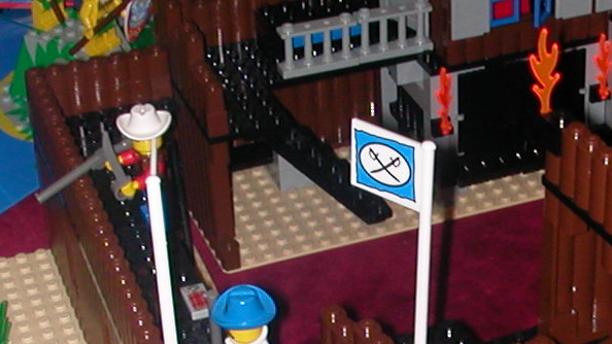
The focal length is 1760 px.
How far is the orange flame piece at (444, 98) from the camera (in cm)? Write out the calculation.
Endpoints: (442, 67), (445, 136)
Actual size ~ 2.7 cm
Apparent size = sqrt((445 - 442)**2 + (136 - 67)**2) = 69 px
Depth = focal length * actual size / apparent size = 1760 * 2.7 / 69 = 68.9 cm
